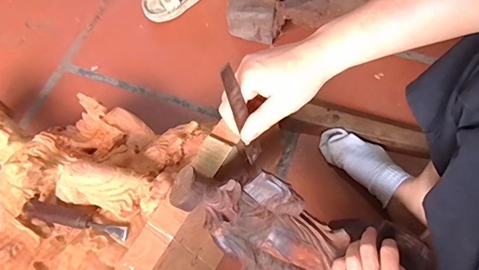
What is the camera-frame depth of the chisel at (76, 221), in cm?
53.7
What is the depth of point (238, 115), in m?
0.390
